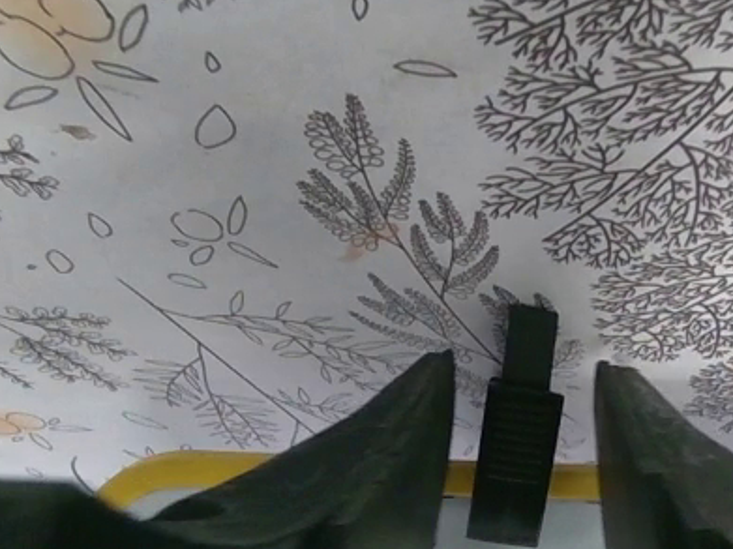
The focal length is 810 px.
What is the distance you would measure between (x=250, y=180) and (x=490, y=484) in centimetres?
6.4

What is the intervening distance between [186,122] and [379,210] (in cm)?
3.0

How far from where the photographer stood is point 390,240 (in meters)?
0.13

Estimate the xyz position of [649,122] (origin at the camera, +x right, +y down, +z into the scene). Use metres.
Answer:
(0.038, -0.020, 0.103)

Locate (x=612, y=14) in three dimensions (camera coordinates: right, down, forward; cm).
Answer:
(2.8, -3.0, 9.0)

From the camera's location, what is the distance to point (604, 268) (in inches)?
5.23

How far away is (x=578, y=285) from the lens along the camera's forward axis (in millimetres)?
138

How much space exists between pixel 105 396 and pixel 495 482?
101 mm

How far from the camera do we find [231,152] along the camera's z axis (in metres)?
0.12

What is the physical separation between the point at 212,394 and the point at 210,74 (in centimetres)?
10.1

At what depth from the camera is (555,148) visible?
11.0 cm

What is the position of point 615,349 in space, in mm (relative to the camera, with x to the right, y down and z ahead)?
(50, 15, 156)

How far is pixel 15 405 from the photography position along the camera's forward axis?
208mm

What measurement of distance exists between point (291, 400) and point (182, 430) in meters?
0.04

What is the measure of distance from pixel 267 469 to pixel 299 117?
0.153ft

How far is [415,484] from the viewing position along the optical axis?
0.12 meters

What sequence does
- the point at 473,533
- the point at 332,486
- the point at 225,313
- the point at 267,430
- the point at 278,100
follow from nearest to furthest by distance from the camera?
the point at 332,486, the point at 278,100, the point at 473,533, the point at 225,313, the point at 267,430

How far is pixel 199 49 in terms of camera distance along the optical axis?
104mm

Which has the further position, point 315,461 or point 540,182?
point 540,182

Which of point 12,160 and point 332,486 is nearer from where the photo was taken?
point 332,486

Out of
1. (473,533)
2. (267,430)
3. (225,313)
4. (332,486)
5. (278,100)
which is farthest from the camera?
(267,430)

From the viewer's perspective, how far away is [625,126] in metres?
0.10

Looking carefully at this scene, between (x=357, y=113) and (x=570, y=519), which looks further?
(x=570, y=519)
